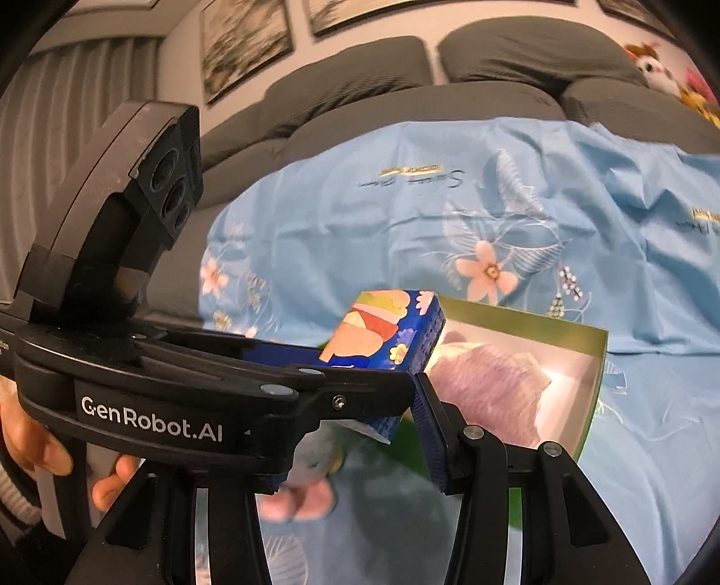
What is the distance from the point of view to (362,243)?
1.396 ft

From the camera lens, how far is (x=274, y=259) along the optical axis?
529mm

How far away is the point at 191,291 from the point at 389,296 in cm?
69.2

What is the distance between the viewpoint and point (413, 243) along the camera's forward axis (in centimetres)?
38.2

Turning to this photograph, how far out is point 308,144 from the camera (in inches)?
23.86

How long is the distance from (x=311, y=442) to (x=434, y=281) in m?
0.266

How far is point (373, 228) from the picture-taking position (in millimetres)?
412

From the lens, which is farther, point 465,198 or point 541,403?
point 465,198

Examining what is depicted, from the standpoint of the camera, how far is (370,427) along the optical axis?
11.1cm

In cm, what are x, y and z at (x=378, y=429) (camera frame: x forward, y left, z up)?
(11.1, -0.9, -5.3)

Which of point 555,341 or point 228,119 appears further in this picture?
point 228,119

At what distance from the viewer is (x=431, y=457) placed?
0.245ft

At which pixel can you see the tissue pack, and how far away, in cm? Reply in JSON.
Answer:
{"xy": [383, 328], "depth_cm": 12.6}

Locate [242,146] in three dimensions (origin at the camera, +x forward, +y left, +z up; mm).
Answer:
(767, 391, 547)

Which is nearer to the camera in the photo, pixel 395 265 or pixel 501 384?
pixel 501 384

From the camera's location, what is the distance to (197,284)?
632mm

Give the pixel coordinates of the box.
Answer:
(593,383)

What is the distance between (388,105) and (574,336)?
1.954 feet

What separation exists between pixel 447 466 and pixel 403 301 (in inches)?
3.23
